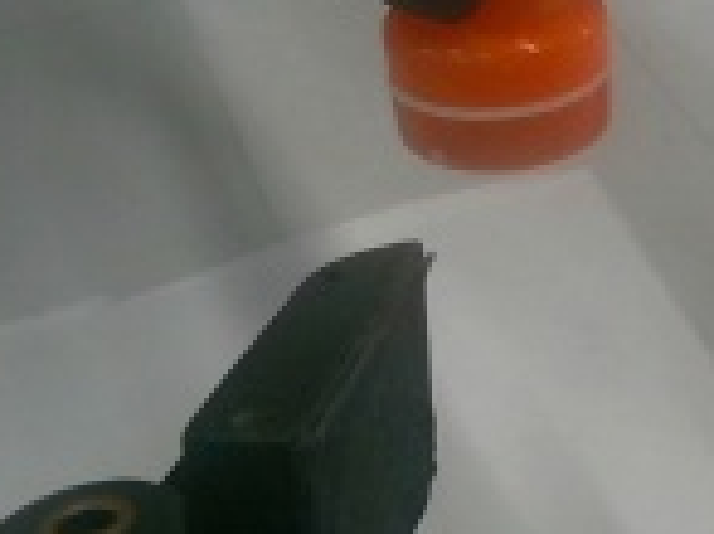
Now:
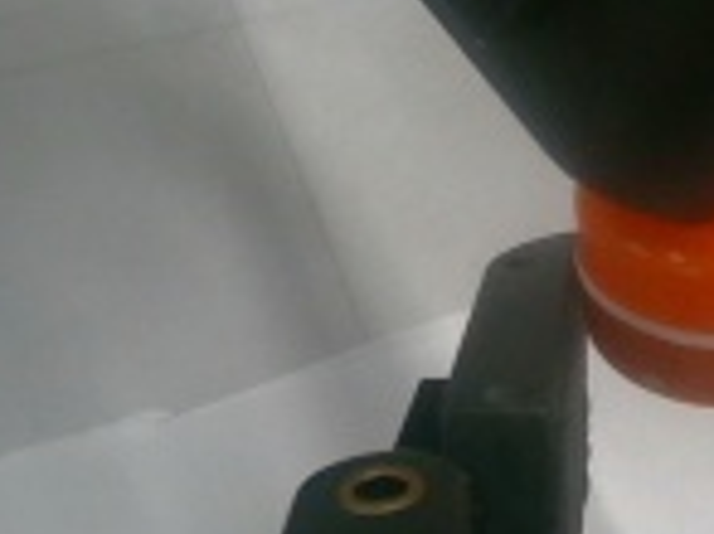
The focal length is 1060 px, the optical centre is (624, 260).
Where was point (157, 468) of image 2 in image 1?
[99, 342]
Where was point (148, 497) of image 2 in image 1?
[91, 364]
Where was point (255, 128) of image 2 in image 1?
[187, 78]
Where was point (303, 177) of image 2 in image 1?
[228, 116]
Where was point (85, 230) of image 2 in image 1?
[38, 161]
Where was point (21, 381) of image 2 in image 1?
out of view
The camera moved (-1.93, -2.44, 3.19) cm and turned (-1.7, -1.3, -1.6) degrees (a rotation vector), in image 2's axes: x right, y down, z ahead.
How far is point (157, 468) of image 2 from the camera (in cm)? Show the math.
In image 1: (99, 342)
Lens distortion: small
With the camera's turn undone = (99, 342) rotated by (1.7, 1.3, 1.6) degrees = (128, 296)
Parallax in y = 296 - 468 = -172 px
Pixels from centre = 296 - 260 = 36 px
Depth = (focal length * move down - pixels from centre * move ahead) / parallax = (1060 * (-2.44) - 36 * 3.19) / (-172) = (-2586.4 - 114.84) / (-172) = -2701.24 / (-172) = 15.7 cm
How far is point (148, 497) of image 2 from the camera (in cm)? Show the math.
In image 1: (91, 364)
Lens distortion: small
With the camera's turn undone = (91, 364) rotated by (1.7, 1.3, 1.6) degrees = (120, 317)
Parallax in y = 317 - 497 = -180 px
Pixels from centre = 317 - 260 = 57 px
Depth = (focal length * move down - pixels from centre * move ahead) / parallax = (1060 * (-2.44) - 57 * 3.19) / (-180) = (-2586.4 - 181.83) / (-180) = -2768.23 / (-180) = 15.4 cm
